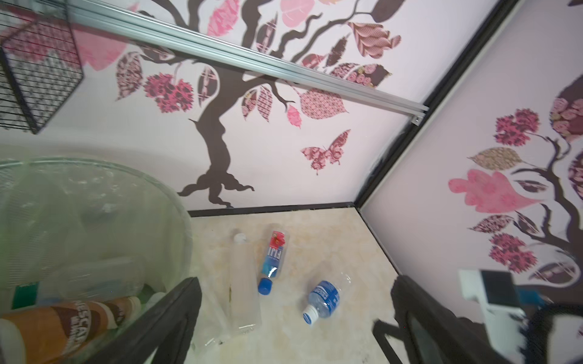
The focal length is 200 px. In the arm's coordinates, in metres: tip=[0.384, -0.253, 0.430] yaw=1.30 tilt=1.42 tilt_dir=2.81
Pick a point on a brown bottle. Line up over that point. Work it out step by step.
Brown bottle: at (63, 325)
Where the gripper would land: below the picture
Gap right in the picture ≈ -0.175 m
Gap up in the picture ≈ 0.043 m
Picture right, in the arm's axes = (cos(yaw), sin(yaw)) = (cos(1.30), sin(1.30)) = (0.267, 0.964)
Picture up, in the arm's axes = (-sin(yaw), cos(yaw)) = (-0.964, 0.267)
Move = gap right × picture right + gap up × picture up = -0.175 × (0.267, 0.964) + 0.043 × (-0.964, 0.267) = (-0.088, -0.157) m
Target = tip + move = (0.384, -0.253) + (-0.088, -0.157) = (0.296, -0.410) m
Length of the move = √((-0.088)² + (-0.157)²) = 0.180 m
Lined up before the move (within 0.02 m)? 0.180 ≥ 0.02, so no
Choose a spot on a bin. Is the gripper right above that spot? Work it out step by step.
Bin: at (94, 202)
Where the gripper would land: below the picture
Gap right in the picture ≈ -0.216 m
Gap up in the picture ≈ 0.157 m
Picture right, in the arm's axes = (cos(yaw), sin(yaw)) = (cos(1.30), sin(1.30)) = (0.267, 0.964)
Picture up, in the arm's axes = (-sin(yaw), cos(yaw)) = (-0.964, 0.267)
Move = gap right × picture right + gap up × picture up = -0.216 × (0.267, 0.964) + 0.157 × (-0.964, 0.267) = (-0.209, -0.166) m
Target = tip + move = (0.384, -0.253) + (-0.209, -0.166) = (0.175, -0.419) m
Length of the move = √((-0.209)² + (-0.166)²) = 0.267 m
Lined up (within 0.02 m)? 0.267 ≥ 0.02, so no
